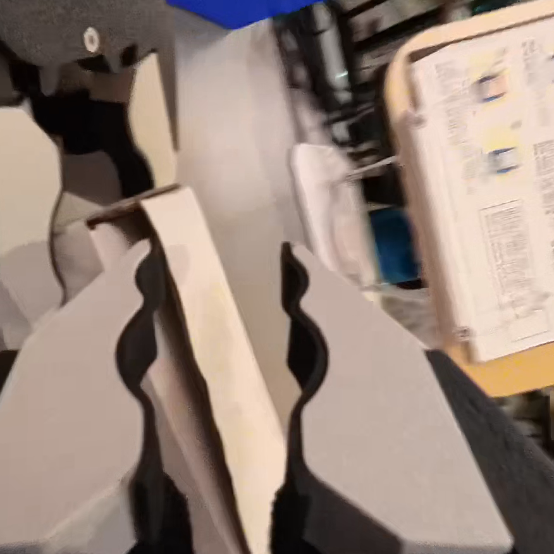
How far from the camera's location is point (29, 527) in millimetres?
60

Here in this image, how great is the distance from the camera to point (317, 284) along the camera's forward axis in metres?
0.114

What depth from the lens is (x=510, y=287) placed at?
492mm

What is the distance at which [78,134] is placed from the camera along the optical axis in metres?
0.177

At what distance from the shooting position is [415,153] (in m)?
0.465

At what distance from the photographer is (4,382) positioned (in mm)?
82

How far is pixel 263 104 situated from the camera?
1.667 ft

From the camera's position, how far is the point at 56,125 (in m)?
0.177

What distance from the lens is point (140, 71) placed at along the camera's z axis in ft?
0.546
